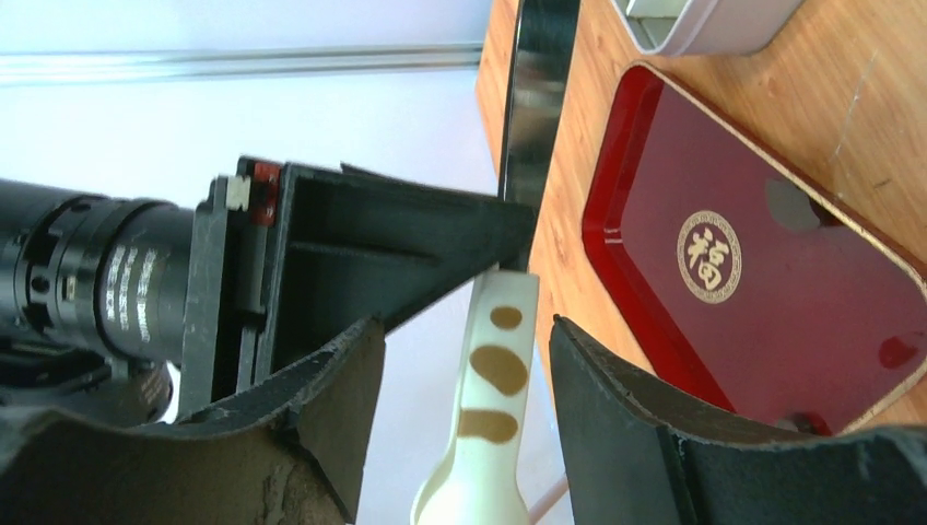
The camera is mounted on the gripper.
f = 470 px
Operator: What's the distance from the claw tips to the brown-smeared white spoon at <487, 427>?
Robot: ~4.7 centimetres
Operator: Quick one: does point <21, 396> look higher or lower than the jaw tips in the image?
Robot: lower
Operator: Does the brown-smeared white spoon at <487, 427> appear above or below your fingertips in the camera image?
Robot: below
